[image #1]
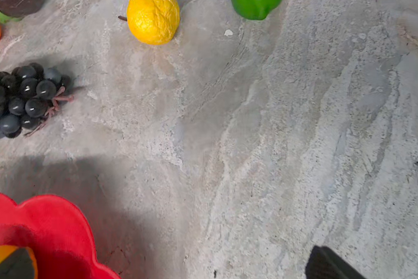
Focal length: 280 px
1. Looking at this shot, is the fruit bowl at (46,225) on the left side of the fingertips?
Yes.
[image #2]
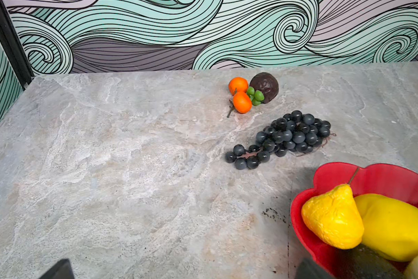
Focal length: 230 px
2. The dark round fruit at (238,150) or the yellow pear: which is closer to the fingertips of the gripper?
The yellow pear.
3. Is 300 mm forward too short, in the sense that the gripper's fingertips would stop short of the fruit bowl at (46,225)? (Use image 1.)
No.
